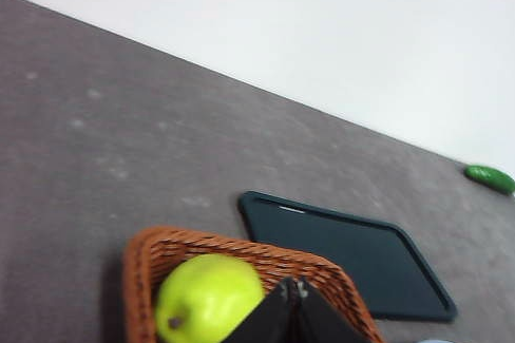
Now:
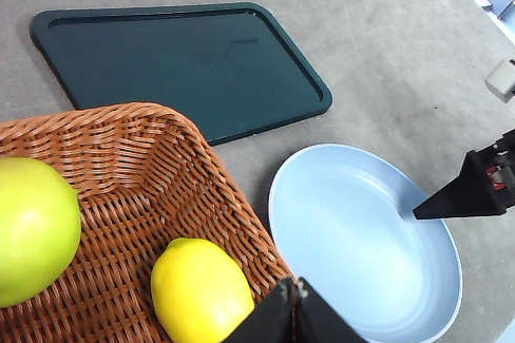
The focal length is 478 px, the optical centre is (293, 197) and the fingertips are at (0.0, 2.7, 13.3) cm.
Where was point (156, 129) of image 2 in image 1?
[322, 278]
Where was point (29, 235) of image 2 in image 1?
[233, 310]
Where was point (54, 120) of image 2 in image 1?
[259, 247]
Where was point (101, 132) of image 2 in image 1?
[283, 267]
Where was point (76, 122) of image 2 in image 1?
[271, 254]
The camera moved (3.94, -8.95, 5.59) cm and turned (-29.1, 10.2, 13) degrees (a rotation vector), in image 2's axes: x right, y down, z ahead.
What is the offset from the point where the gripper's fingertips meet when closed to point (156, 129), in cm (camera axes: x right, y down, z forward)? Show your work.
Same point in image 1: (322, 278)
Lens distortion: small
Without the rotation = (322, 278) rotated by (29.1, -10.2, -13) degrees = (224, 30)
Disparity in y = 30 - 129 = -99 px
Pixels from centre = 30 - 197 = -167 px
Depth = (focal length * move down - pixels from centre * move ahead) / disparity = (478 * (-8.95) - (-167) * 5.59) / (-99) = (-4278.1 - (-933.53)) / (-99) = -3344.57 / (-99) = 33.8 cm
Right of the camera = (x - centre x) * depth / focal length = (156 - 293) * 33.8 / 478 = -9.7 cm
Down from the camera = (y - centre y) * depth / focal length = (129 - 197) * 33.8 / 478 = -4.8 cm
Offset = (right, down, depth) - fingertips = (-9.7, -4.8, 33.8) - (0.0, 2.7, 13.3) = (-9.7, -7.5, 20.5) cm
Would closing now pinch that exact spot? no
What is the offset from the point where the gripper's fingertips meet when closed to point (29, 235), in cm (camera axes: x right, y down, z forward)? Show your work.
Same point in image 1: (233, 310)
Lens distortion: small
Without the rotation = (233, 310) rotated by (29.1, -10.2, -13) degrees = (142, 85)
Disparity in y = 85 - 235 = -150 px
Pixels from centre = 85 - 197 = -112 px
Depth = (focal length * move down - pixels from centre * move ahead) / disparity = (478 * (-8.95) - (-112) * 5.59) / (-150) = (-4278.1 - (-626.08)) / (-150) = -3652.02 / (-150) = 24.3 cm
Right of the camera = (x - centre x) * depth / focal length = (29 - 293) * 24.3 / 478 = -13.4 cm
Down from the camera = (y - centre y) * depth / focal length = (235 - 197) * 24.3 / 478 = 1.9 cm
Offset = (right, down, depth) - fingertips = (-13.4, 1.9, 24.3) - (0.0, 2.7, 13.3) = (-13.4, -0.8, 11.0) cm
Would closing now pinch that exact spot? no
